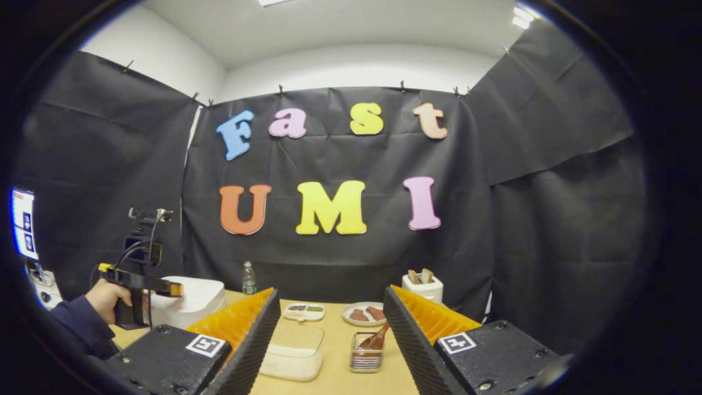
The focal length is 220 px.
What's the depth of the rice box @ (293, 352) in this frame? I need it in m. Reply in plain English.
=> Along the camera's viewing axis, the rice box @ (293, 352) is 0.415 meters out.
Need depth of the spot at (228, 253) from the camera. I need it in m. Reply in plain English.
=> The spot at (228, 253) sits 1.003 meters from the camera.
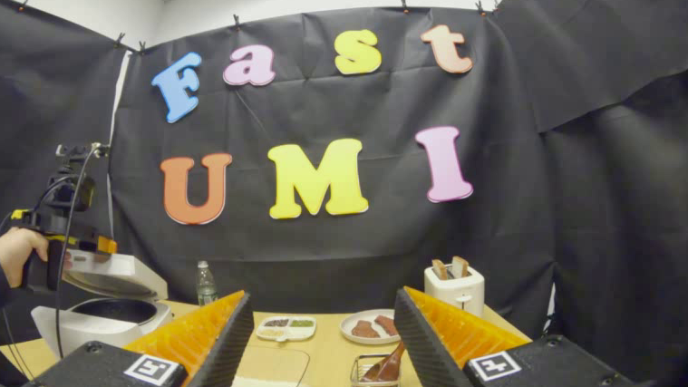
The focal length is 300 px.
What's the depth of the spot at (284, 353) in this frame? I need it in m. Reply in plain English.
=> Along the camera's viewing axis, the spot at (284, 353) is 0.588 meters out.
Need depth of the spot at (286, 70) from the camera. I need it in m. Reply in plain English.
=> The spot at (286, 70) sits 1.145 meters from the camera.
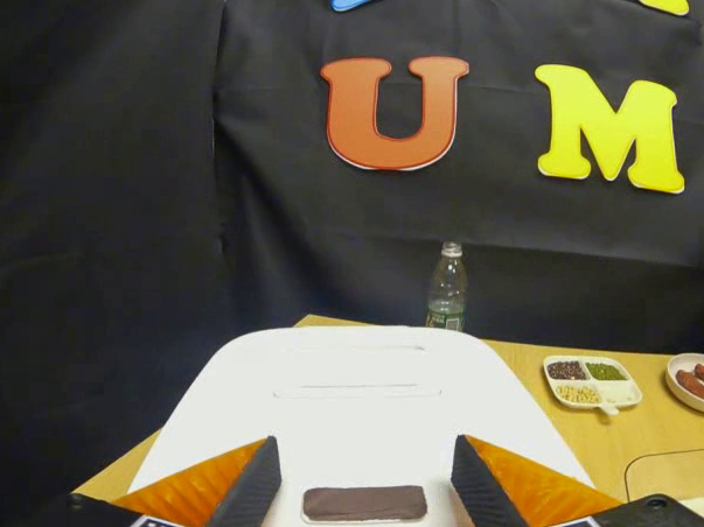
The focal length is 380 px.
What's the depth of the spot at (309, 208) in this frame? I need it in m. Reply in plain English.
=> Along the camera's viewing axis, the spot at (309, 208) is 0.807 meters out.
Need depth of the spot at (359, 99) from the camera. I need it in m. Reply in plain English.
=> The spot at (359, 99) sits 0.740 meters from the camera.
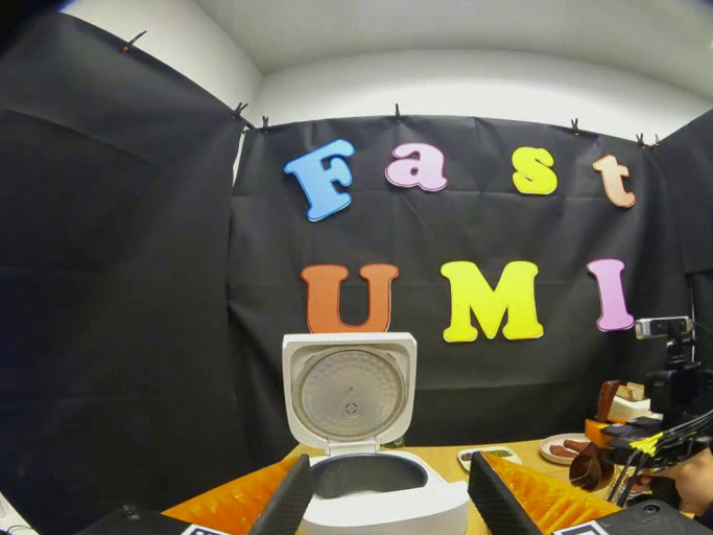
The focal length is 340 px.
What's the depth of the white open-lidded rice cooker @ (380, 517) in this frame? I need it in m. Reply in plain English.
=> Along the camera's viewing axis, the white open-lidded rice cooker @ (380, 517) is 0.276 meters out.
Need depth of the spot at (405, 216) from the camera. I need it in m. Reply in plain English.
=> The spot at (405, 216) sits 1.146 meters from the camera.
